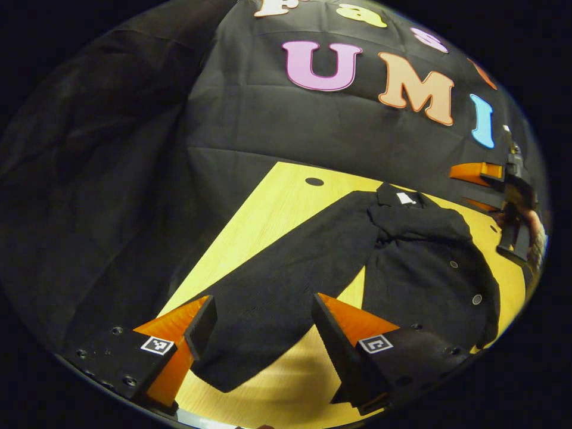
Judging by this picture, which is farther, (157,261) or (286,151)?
(286,151)

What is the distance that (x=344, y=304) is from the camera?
112 mm

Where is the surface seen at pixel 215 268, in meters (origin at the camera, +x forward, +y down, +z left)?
(0.199, 0.071, 0.080)

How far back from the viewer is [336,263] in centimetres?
23.1

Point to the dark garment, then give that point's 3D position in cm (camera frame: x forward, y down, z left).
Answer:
(420, 262), at (22.0, 7.8, -20.4)

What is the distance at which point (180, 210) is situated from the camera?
0.670 m

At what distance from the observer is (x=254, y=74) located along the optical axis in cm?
53.9

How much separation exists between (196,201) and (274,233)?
68.1 cm

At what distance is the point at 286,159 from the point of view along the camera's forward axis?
0.692 m

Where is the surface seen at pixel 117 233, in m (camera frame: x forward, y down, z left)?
(0.333, 0.055, 0.424)

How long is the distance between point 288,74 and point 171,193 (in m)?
0.677

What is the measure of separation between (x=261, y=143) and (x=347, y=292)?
65.6cm

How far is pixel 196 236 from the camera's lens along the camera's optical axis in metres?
0.781

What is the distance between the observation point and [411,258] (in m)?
0.225

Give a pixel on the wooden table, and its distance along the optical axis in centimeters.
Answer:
(266, 214), 31.0 centimeters

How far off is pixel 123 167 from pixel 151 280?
39.1cm

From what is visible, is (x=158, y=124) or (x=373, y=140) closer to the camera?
(x=158, y=124)

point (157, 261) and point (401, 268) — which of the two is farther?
point (157, 261)

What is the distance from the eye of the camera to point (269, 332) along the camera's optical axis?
14.0cm
